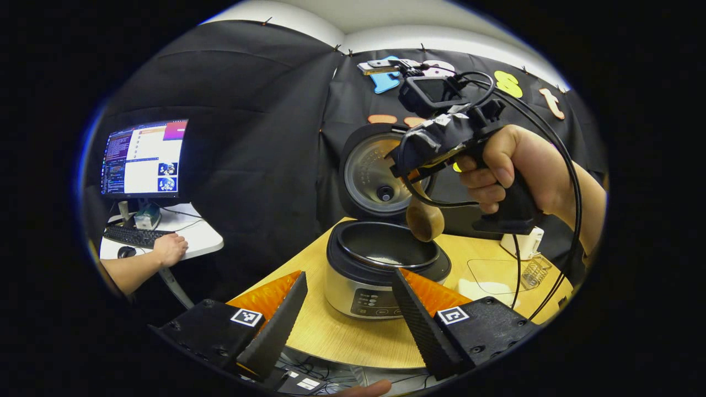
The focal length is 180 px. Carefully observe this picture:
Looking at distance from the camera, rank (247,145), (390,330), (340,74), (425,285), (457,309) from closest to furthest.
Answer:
(457,309)
(425,285)
(390,330)
(247,145)
(340,74)

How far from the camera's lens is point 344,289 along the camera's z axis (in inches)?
8.41

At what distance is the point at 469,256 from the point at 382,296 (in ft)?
1.708

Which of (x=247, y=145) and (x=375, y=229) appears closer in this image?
(x=375, y=229)

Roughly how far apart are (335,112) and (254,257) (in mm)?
1092

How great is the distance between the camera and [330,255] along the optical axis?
255 mm

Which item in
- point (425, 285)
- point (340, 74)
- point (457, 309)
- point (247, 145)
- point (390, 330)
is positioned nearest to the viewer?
point (457, 309)

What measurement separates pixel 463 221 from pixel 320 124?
998 millimetres

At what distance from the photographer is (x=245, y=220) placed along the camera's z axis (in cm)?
79.6

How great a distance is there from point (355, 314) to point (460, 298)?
0.197 meters

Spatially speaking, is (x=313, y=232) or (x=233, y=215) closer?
(x=233, y=215)

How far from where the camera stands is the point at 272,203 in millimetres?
878

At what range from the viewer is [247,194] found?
2.556ft

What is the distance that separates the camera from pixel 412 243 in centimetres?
35.5

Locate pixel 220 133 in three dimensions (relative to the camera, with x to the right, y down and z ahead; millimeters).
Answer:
(-605, -350, 583)

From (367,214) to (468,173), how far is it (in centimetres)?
27.3

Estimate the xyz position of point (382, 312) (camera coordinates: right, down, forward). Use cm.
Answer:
(4.6, 19.0, 20.7)

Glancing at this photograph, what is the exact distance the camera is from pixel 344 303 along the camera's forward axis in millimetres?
219

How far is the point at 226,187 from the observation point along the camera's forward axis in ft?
2.275

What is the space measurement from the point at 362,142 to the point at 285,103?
28.63 inches

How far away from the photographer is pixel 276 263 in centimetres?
96.8

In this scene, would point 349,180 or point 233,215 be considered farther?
point 233,215

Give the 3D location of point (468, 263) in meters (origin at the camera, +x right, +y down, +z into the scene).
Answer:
(0.396, 0.245, 0.460)
